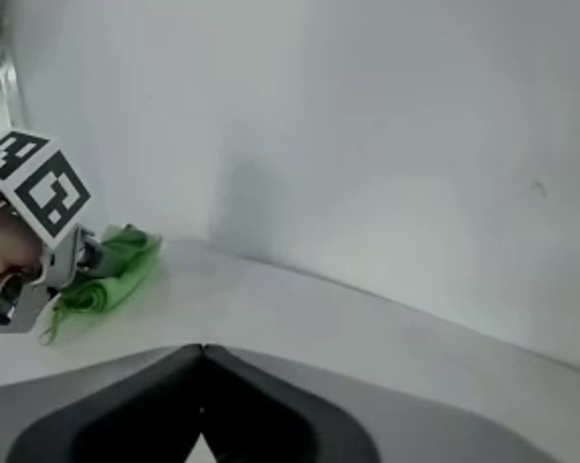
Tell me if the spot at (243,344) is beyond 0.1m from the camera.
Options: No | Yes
Yes
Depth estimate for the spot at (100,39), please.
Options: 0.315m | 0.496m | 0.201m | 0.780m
0.496m
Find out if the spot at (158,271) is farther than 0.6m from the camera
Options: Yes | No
No
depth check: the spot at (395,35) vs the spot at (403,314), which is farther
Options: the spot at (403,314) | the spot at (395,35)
the spot at (403,314)
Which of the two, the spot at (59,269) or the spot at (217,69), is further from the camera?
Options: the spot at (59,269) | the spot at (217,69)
the spot at (217,69)
